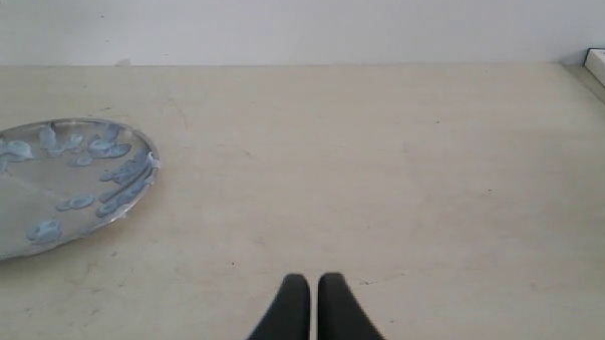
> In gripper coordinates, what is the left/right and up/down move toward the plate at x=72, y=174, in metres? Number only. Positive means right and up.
[-0.22, -0.09]
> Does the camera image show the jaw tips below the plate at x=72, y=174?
yes
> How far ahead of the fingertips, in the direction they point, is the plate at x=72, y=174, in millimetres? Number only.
328
